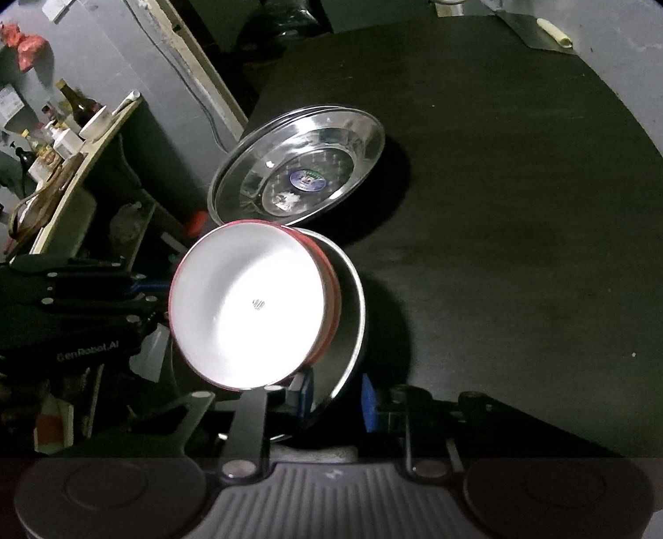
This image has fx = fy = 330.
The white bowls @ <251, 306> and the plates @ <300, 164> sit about 17.7cm from each other.
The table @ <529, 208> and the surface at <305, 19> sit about 174.7cm from each other.
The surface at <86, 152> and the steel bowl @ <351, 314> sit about 106.1cm from each other.
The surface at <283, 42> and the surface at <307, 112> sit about 155.3cm from each other.
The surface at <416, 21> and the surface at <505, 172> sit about 43.2cm from each other.
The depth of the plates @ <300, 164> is 30.0cm.
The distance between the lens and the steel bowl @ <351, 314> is 15.9cm.
